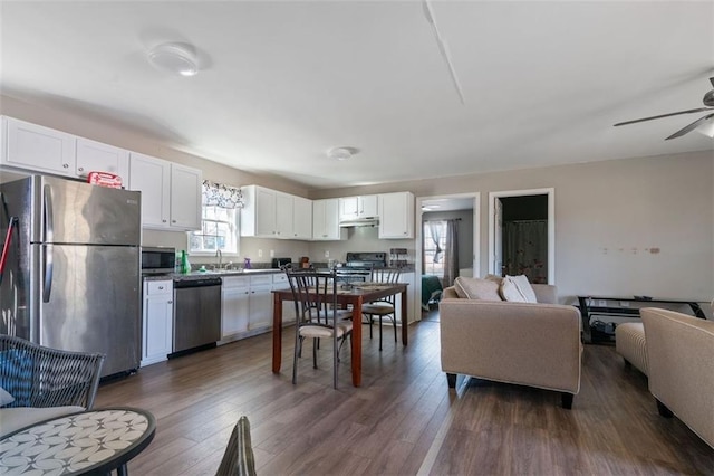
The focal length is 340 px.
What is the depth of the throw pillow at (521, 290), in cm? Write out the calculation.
Edge pixels: (500, 291), (534, 291)
True size: about 32.8 cm
Apparent size = 534 - 500 = 34 px
Distance = focal length * true size / apparent size = 340 * 32.8 / 34 = 328.0 cm
